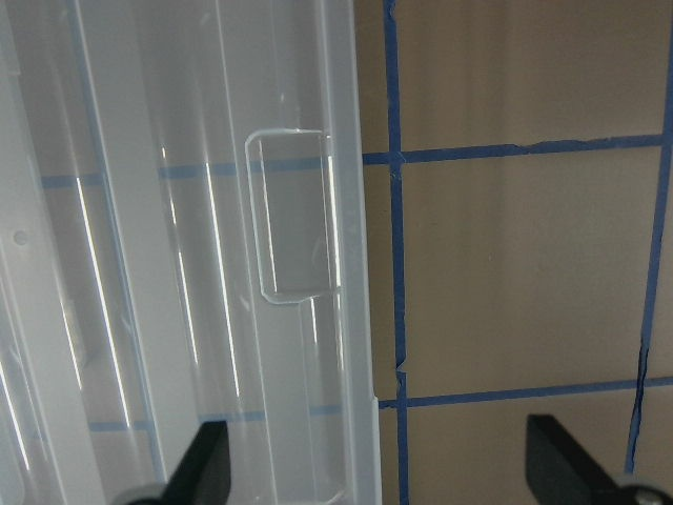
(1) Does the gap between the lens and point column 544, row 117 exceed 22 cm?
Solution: yes
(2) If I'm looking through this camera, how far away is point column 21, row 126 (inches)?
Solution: 15.5
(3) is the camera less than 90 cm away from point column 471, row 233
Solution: yes
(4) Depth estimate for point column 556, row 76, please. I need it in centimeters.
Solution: 40.4
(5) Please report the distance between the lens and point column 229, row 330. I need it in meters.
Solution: 0.453
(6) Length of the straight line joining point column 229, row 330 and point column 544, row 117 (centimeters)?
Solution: 33.4
